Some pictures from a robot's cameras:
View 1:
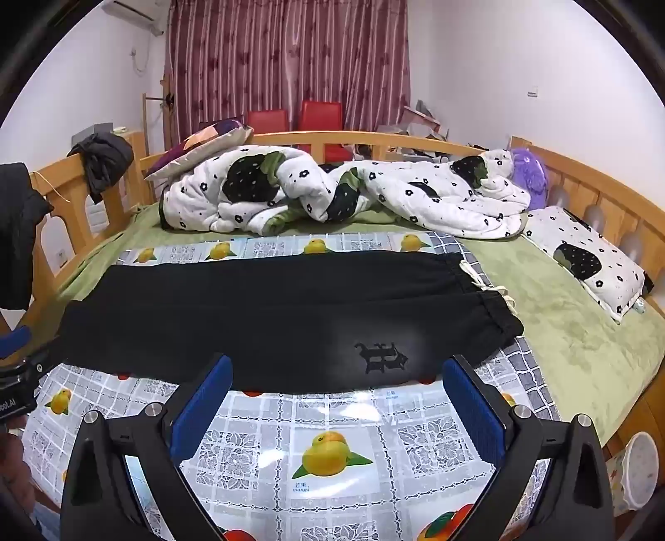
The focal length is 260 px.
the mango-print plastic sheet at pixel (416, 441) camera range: 0.26 m
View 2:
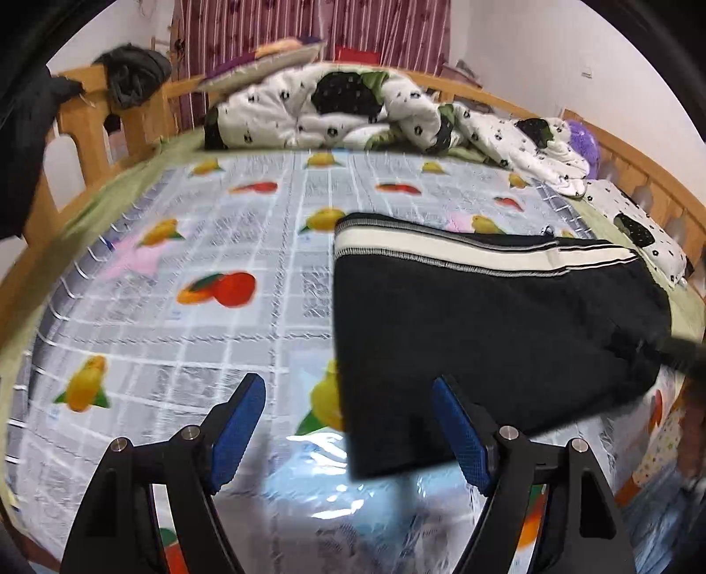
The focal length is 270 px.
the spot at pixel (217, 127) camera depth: 0.54 m
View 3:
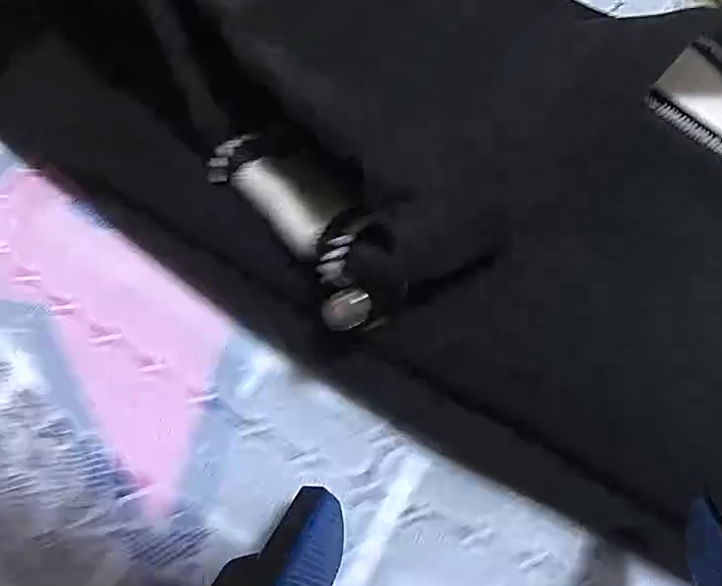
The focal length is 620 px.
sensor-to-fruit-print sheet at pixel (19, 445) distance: 0.11 m
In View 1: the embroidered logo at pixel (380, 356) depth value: 0.35 m
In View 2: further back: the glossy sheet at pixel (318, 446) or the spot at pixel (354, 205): the spot at pixel (354, 205)
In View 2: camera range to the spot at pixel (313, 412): 0.17 m
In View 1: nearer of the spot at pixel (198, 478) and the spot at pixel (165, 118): the spot at pixel (198, 478)
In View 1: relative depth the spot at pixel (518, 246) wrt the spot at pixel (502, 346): 0.38 m
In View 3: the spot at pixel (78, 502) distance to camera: 0.11 m
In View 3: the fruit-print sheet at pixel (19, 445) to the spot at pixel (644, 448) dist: 0.14 m
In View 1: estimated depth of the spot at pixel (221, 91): 1.65 m
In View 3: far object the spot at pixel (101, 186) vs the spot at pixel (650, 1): the spot at pixel (650, 1)
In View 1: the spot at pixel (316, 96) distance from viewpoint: 1.86 m
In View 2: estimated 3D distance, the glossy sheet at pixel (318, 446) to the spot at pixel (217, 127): 0.75 m
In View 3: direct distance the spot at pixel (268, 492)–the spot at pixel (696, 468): 0.10 m
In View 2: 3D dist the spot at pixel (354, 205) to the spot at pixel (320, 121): 0.34 m
